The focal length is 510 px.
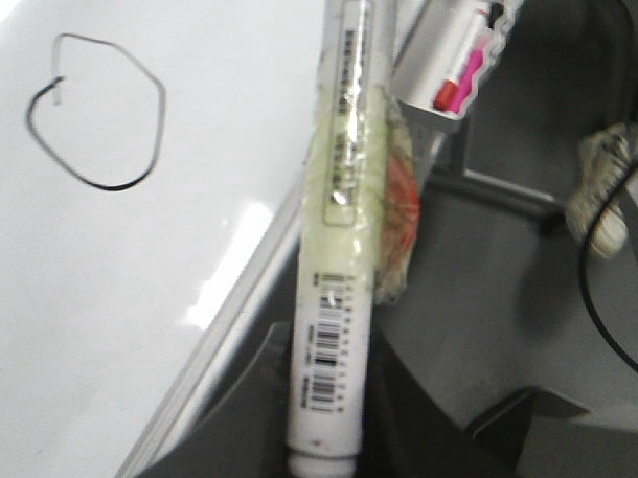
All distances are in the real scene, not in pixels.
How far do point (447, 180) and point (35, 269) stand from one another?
3.843ft

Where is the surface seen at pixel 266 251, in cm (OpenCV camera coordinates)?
(-3.0, 0.7, 29.8)

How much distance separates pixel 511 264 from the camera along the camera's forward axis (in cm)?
120.6

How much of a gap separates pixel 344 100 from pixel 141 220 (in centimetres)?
20.7

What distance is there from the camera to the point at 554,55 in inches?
57.63

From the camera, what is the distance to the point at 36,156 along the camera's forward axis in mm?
256

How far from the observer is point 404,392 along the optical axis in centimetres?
8.5

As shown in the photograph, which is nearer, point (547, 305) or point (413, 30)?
point (413, 30)

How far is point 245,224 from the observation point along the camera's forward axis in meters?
0.297

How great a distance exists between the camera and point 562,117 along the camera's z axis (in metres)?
1.373

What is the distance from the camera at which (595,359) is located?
1083 mm

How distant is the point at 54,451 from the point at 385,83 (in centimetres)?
23.5

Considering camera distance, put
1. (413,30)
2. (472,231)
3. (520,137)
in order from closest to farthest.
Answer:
(413,30), (472,231), (520,137)

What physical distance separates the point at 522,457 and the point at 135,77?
81.0cm

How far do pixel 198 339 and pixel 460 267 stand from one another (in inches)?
40.27

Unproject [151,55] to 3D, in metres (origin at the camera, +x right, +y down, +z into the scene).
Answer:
(-0.094, -0.103, 0.288)

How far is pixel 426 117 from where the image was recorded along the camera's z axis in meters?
0.537

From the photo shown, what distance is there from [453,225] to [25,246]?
112.9 cm

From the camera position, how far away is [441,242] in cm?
125.7

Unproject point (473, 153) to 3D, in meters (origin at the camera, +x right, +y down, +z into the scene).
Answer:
(0.409, -0.227, 1.355)

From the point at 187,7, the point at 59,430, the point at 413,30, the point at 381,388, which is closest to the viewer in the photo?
the point at 381,388

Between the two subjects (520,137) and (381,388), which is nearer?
(381,388)

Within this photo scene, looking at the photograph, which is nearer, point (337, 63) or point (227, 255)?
point (337, 63)
